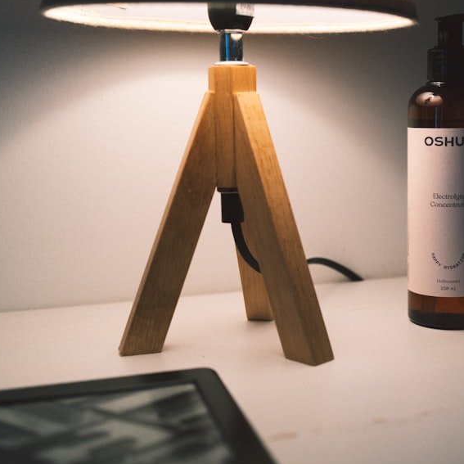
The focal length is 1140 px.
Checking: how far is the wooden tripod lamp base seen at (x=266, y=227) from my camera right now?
65.0 centimetres
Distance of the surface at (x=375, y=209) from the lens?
85.2 centimetres
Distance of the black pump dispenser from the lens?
68.5 centimetres
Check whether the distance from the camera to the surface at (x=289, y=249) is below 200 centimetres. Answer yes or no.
yes
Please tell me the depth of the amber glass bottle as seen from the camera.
68.7 centimetres
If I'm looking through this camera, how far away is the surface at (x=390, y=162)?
85.0 centimetres
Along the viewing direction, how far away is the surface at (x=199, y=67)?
78.5 centimetres
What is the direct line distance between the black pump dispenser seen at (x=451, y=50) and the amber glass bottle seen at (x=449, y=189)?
8.3 centimetres
